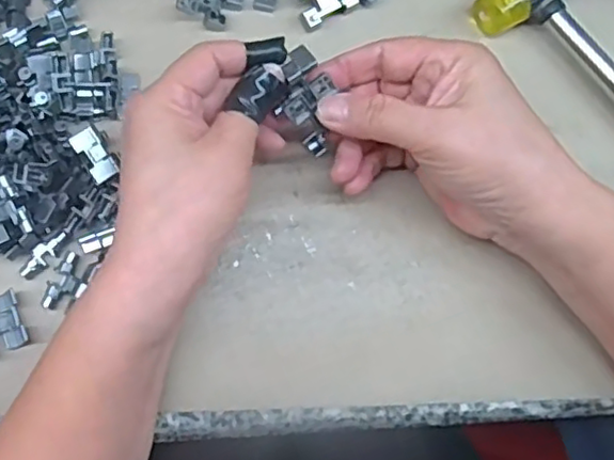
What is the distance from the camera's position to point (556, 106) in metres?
0.40

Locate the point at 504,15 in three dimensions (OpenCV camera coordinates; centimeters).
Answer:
(10.4, -11.9, 38.2)

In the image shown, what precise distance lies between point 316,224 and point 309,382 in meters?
0.08

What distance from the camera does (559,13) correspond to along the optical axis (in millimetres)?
387

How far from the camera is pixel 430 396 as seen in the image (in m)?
0.34

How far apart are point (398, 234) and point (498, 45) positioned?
0.418 feet

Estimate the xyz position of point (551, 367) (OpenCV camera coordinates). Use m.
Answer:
(0.111, 0.064, 0.359)

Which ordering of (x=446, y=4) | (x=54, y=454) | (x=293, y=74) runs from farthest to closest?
1. (x=446, y=4)
2. (x=293, y=74)
3. (x=54, y=454)

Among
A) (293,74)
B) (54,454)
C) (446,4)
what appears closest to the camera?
(54,454)

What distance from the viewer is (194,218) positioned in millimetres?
267

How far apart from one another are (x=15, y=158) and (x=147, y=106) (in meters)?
0.08

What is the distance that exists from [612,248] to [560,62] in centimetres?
13.3

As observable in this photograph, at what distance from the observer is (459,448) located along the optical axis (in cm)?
52.2

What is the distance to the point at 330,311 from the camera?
1.128ft

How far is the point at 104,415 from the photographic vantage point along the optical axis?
269 millimetres

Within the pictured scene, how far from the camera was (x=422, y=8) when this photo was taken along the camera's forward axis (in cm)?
39.3

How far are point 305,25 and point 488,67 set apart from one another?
0.11 metres

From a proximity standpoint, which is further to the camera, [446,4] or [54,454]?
[446,4]

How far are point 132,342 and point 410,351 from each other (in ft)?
0.47

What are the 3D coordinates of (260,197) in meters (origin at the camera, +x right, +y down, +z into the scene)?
(-0.026, -0.017, 0.346)

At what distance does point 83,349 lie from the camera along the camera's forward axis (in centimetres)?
25.7

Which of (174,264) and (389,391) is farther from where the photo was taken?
(389,391)

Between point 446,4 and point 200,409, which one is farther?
point 446,4
